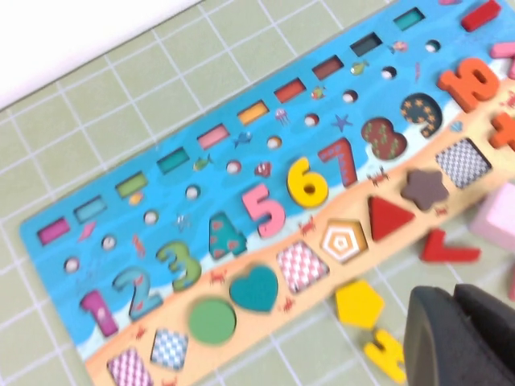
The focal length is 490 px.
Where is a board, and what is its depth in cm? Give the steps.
Location: (175, 260)
Endpoints: (242, 94), (351, 279)
Size in the image = sqrt((351 - 242)^2 + (279 - 94)^2) = 215 px
True size: about 17.8 cm
Depth = focal length * true size / size in the image = 490 * 17.8 / 215 = 40.6 cm
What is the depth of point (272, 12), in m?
0.448
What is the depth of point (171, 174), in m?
0.399
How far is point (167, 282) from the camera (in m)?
0.373
